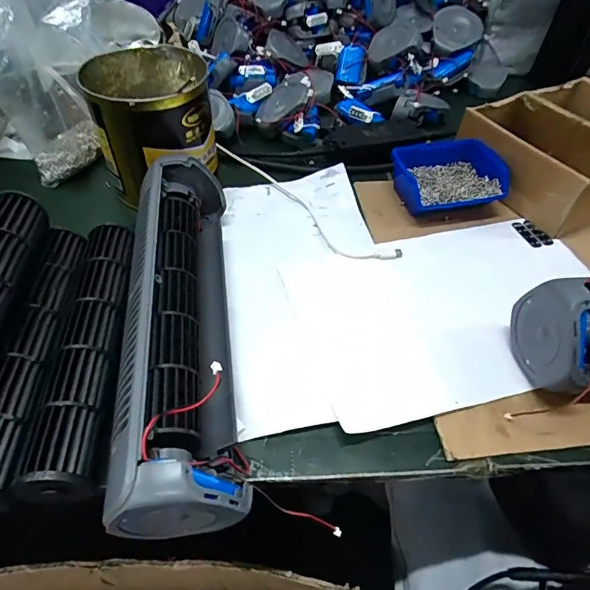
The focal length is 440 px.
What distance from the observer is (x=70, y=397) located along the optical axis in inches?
11.19

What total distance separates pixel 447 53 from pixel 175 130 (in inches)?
19.09

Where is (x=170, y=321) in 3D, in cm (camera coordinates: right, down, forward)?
(-8.8, 1.9, 31.0)

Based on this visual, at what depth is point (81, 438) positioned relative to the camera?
279mm

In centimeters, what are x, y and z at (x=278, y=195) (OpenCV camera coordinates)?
(-1.9, -11.1, 49.3)

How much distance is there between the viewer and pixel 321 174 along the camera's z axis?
50.6 cm

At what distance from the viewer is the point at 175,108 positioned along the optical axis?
401 mm

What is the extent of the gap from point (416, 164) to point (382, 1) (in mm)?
379

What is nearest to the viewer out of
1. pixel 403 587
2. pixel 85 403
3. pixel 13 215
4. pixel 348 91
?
pixel 85 403

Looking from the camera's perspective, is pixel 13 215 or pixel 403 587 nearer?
pixel 13 215

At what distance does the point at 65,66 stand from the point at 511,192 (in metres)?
0.520

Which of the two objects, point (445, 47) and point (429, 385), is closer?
point (429, 385)

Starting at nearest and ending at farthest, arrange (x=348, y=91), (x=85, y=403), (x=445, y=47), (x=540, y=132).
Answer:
(x=85, y=403)
(x=540, y=132)
(x=348, y=91)
(x=445, y=47)

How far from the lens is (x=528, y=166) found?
0.456 meters

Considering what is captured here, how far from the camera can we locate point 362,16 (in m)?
0.692

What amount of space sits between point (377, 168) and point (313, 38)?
11.85 inches

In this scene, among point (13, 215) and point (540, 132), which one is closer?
point (13, 215)

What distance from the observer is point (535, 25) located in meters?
0.711

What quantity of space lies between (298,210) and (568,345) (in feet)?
0.931

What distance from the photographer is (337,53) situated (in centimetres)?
63.8

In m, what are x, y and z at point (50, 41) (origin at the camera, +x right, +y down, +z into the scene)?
(-0.265, -0.275, 0.477)

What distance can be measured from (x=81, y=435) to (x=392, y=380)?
1.097 feet

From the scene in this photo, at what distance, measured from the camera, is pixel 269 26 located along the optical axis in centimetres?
66.9
